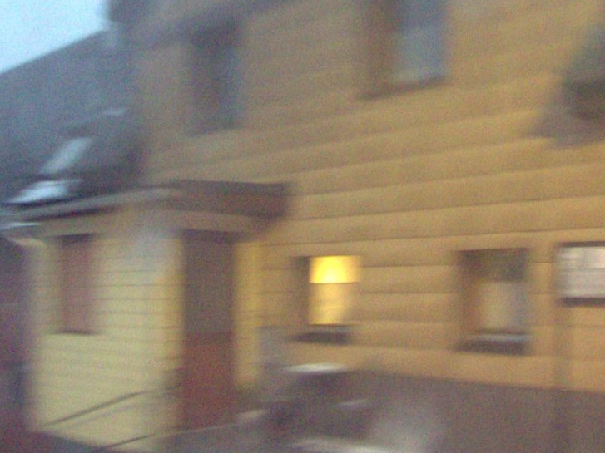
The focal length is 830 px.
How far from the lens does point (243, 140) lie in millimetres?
9939

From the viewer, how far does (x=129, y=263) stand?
8776mm

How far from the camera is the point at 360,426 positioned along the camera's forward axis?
8.57 m

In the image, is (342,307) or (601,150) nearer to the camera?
(601,150)

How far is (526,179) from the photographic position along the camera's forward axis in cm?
763

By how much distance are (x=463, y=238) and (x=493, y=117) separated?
107cm

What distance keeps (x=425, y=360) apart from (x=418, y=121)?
7.29ft

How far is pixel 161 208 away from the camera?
855 centimetres

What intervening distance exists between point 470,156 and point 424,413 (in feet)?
7.75

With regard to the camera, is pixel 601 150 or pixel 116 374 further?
pixel 116 374

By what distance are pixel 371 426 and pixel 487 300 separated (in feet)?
5.45

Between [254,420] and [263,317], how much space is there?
1.15m

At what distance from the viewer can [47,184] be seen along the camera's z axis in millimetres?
11927

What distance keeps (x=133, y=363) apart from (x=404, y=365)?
9.25 feet

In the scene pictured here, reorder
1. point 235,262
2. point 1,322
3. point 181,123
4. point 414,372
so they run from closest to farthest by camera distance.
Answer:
point 414,372
point 235,262
point 181,123
point 1,322

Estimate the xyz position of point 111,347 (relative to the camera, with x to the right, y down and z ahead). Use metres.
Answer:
(-2.12, 1.29, 8.93)

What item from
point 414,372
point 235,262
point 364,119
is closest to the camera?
point 414,372

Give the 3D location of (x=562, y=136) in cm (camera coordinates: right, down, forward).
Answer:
(213, -71, 746)

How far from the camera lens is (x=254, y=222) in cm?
961

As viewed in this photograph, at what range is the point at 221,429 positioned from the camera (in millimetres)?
8951

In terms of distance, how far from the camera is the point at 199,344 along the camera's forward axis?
8.95 metres

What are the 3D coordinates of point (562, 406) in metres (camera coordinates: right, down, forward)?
(2.17, 1.47, 7.31)

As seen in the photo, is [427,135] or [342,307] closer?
[427,135]
